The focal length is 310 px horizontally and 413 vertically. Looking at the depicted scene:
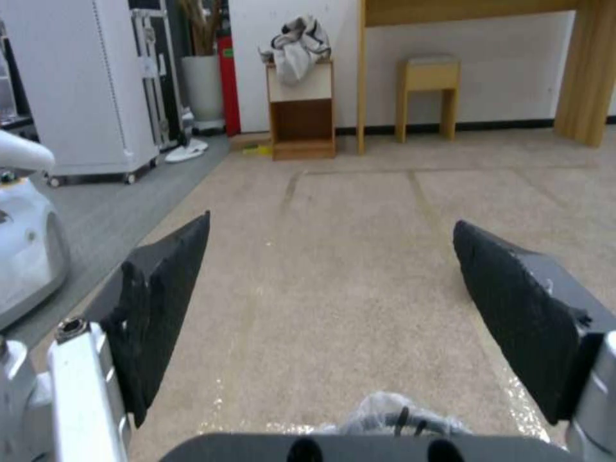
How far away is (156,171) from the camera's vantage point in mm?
1942

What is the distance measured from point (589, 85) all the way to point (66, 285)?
2627 mm

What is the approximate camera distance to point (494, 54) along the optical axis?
6.864ft

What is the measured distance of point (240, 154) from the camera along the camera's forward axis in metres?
2.10

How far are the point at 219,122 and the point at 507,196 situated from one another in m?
2.12

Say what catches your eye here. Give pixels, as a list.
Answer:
- liner [398,419]

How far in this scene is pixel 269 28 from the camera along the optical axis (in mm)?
2166

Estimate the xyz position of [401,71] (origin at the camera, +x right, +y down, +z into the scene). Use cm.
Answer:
(61.6, -79.3, 208.2)

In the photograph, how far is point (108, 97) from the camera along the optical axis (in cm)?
164.9

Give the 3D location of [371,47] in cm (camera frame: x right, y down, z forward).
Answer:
(43.2, -94.8, 216.5)

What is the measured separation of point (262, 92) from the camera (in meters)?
2.30

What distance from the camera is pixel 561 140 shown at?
74.24 inches

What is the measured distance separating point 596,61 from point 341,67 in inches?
57.01

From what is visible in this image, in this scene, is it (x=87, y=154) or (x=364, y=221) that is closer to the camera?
(x=364, y=221)

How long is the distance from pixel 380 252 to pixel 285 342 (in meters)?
0.44

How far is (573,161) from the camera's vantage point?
1.60 metres

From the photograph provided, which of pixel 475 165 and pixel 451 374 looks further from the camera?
pixel 475 165

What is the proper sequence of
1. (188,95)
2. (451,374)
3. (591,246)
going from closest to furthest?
(451,374) < (591,246) < (188,95)
